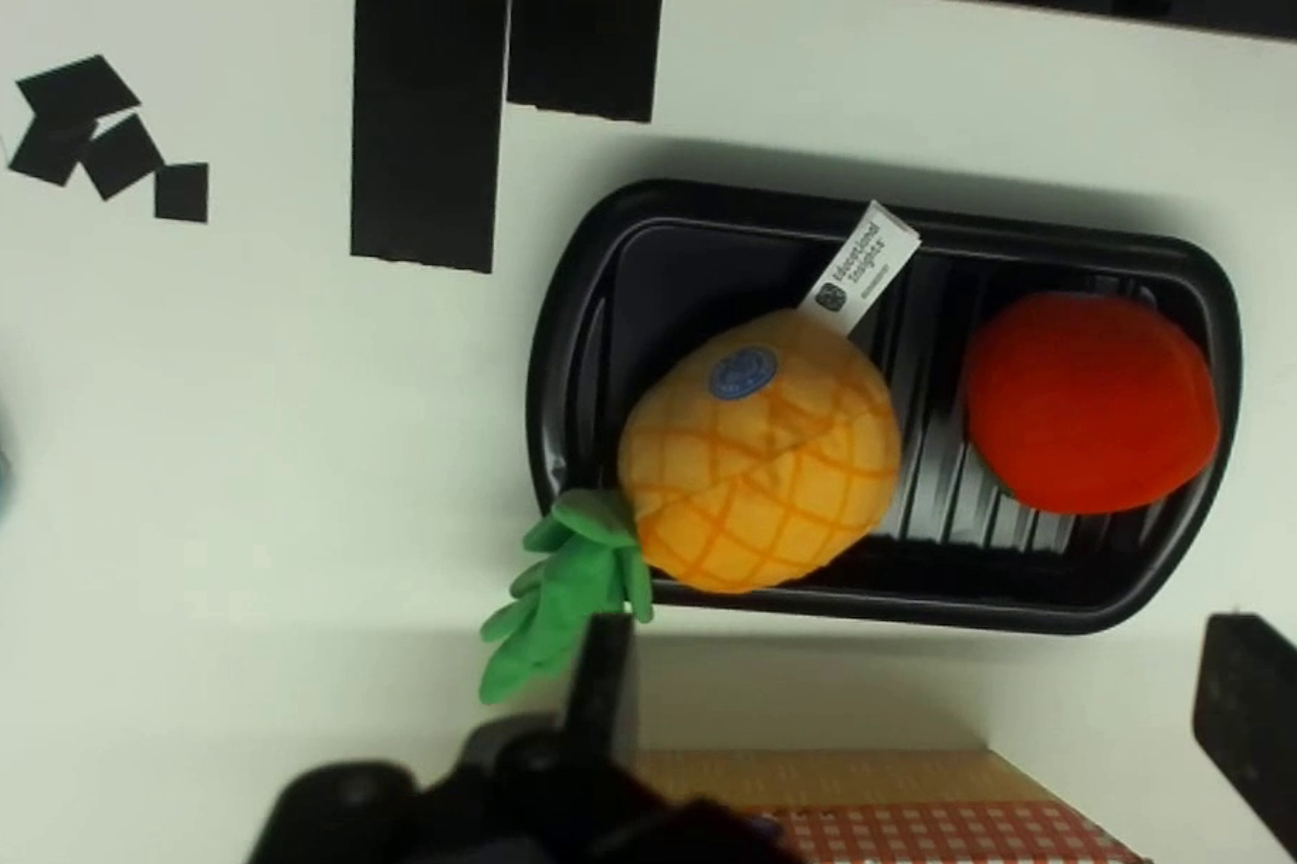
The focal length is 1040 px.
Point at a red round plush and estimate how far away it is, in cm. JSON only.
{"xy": [1089, 403], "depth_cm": 33.3}
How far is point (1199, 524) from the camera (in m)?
0.397
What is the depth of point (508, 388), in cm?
39.6
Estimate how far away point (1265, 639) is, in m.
0.143
